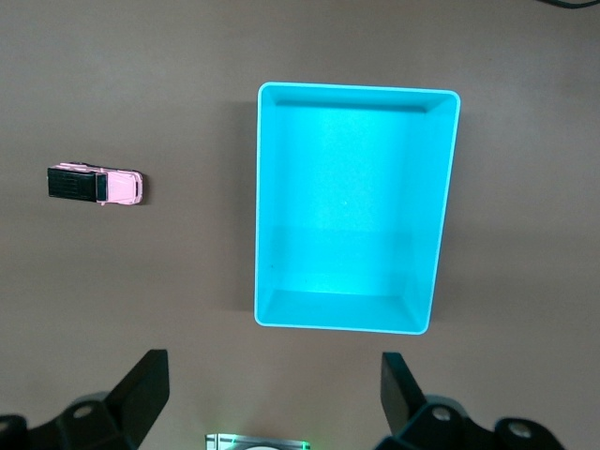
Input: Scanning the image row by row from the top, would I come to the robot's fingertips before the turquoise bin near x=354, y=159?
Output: No.
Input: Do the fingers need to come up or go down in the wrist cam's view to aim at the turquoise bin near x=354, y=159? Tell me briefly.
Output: Up, toward the turquoise bin.
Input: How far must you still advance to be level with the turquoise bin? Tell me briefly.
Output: About 38.3 centimetres.
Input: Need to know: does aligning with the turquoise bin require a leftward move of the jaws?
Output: No
